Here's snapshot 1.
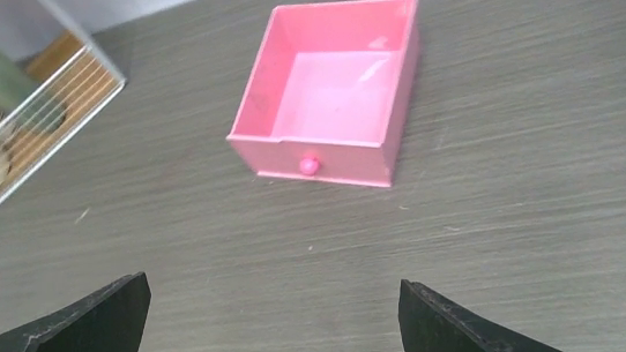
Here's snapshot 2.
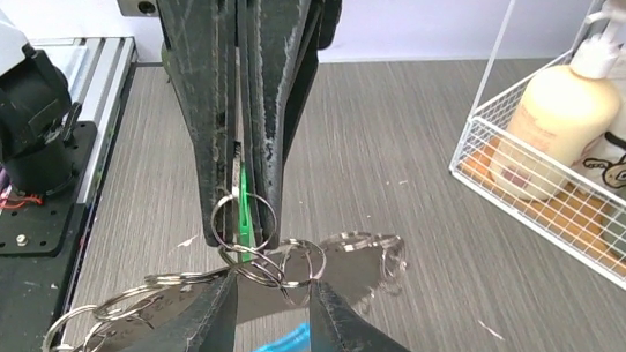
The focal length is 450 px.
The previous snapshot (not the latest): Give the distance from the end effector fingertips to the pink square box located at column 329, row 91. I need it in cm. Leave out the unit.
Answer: 39.6
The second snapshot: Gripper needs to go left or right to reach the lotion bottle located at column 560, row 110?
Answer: right
